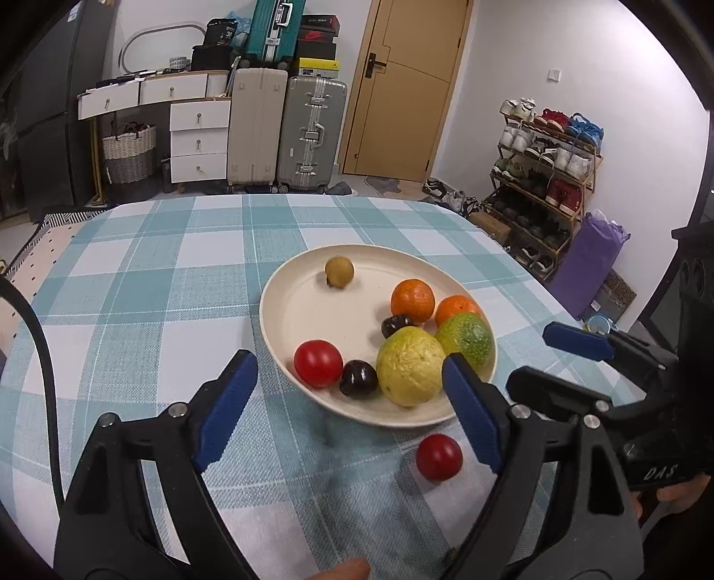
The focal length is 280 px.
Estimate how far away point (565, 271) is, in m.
1.156
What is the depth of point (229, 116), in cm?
118.8
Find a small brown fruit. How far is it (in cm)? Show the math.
Position in the image: (340, 271)
Edges: (339, 256), (339, 287)
Span in pixels = 287 - 256 = 31 px
Real span ~ 2.9 cm
Depth = focal length * real span / span in pixels = 280 * 2.9 / 31 = 26.2 cm
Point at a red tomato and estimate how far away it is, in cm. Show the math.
Position in the image: (318, 359)
Edges: (307, 341), (330, 386)
Span in pixels = sqrt((330 - 307)**2 + (386 - 341)**2) = 51 px
Real span ~ 3.1 cm
Depth = focal length * real span / span in pixels = 280 * 3.1 / 51 = 17.0 cm
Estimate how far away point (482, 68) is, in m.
1.591
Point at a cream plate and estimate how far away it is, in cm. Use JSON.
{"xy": [298, 307], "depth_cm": 22.9}
